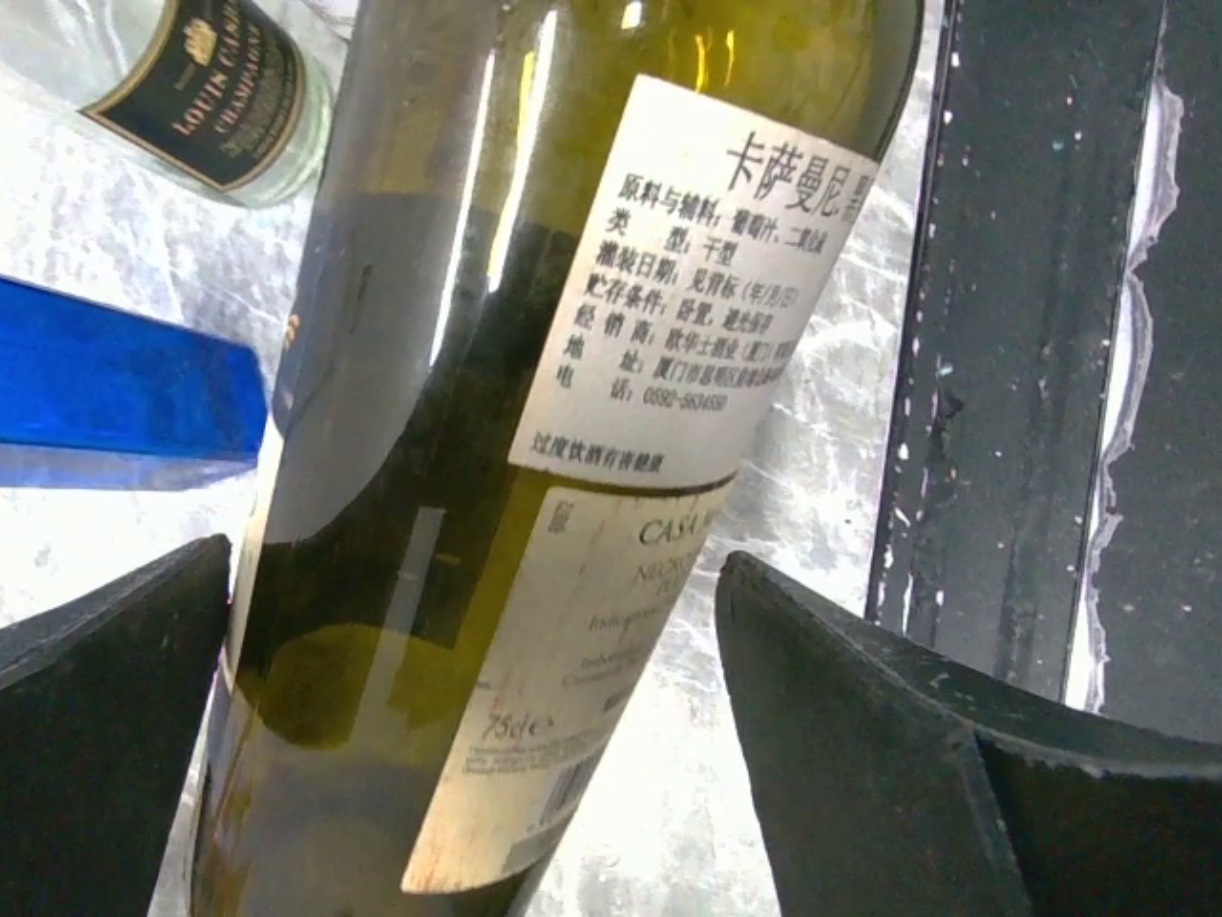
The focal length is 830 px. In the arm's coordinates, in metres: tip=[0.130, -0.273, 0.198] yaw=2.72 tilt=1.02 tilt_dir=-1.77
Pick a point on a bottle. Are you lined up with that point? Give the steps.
Bottle: pixel (596, 182)
Going straight down, the gripper lands at: (473, 560)
Gap right in the picture ≈ 0.038 m
Gap up in the picture ≈ 0.041 m
Picture right, in the arm's axes = (cos(yaw), sin(yaw)) = (cos(2.72), sin(2.72)) = (-0.912, 0.409)
Picture up, in the arm's axes = (-sin(yaw), cos(yaw)) = (-0.409, -0.912)
Move = gap right · picture right + gap up · picture up = 0.038 · (-0.912, 0.409) + 0.041 · (-0.409, -0.912) = (-0.051, -0.022) m
Target = tip + move = (0.130, -0.273) + (-0.051, -0.022) = (0.079, -0.295) m
Distance to move = √((-0.051)² + (-0.022)²) = 0.056 m
Lined up (within 0.02 m)? 0.056 ≥ 0.02, so no
